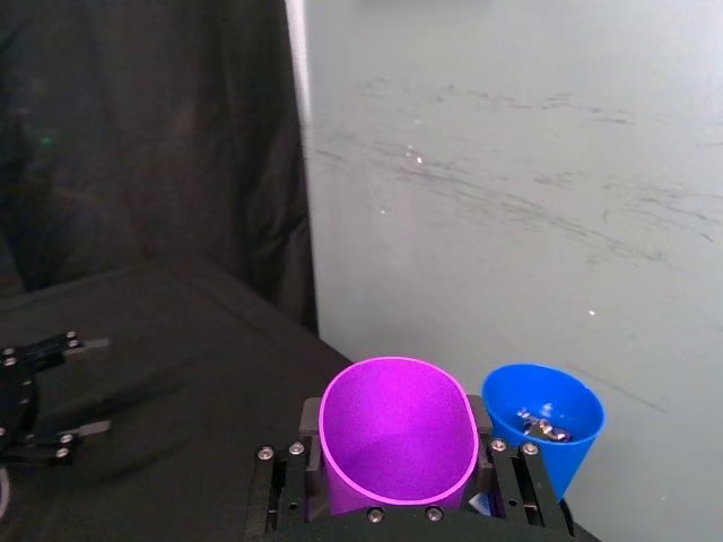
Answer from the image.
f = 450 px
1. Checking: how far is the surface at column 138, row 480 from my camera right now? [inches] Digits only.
15.5
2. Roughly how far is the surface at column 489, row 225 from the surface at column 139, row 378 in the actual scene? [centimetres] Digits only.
50.7
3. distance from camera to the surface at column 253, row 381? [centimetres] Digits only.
51.5
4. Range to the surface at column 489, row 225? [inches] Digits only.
25.8
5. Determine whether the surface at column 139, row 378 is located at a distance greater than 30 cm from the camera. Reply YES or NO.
YES
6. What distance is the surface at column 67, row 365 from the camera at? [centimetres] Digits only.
53.2
